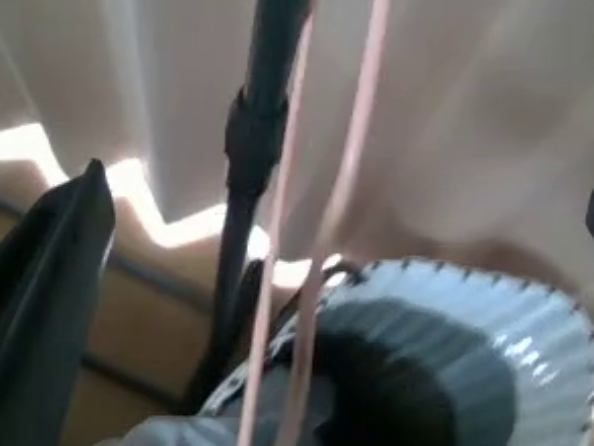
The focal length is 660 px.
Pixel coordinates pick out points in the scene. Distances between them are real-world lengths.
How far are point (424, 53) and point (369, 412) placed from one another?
65.8 centimetres

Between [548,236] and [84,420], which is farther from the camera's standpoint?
[84,420]

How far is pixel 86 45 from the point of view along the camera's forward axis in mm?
715

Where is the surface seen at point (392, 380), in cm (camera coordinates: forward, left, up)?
(100.4, -14.7, -24.1)

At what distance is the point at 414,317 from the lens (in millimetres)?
866

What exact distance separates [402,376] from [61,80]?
627mm

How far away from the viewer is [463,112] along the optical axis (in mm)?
608

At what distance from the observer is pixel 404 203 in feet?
2.68

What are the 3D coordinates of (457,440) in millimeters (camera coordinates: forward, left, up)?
(921, -227, -307)

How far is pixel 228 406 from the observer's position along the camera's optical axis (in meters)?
0.66

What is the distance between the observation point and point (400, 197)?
807mm

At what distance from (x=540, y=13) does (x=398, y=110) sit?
0.19 m

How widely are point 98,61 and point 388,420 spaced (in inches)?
26.33

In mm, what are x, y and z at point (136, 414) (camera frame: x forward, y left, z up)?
(998, 239, -290)

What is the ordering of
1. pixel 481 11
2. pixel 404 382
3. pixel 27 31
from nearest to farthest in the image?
pixel 481 11
pixel 27 31
pixel 404 382

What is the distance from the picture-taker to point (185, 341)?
1036 millimetres

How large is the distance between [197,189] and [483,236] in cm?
43.0

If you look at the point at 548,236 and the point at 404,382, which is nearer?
the point at 548,236

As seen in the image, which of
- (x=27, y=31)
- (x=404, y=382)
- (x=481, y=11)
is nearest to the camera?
(x=481, y=11)

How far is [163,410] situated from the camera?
3.286ft

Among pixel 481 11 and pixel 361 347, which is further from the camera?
pixel 361 347

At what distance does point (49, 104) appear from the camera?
87.7 centimetres

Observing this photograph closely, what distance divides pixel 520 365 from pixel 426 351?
0.15 m
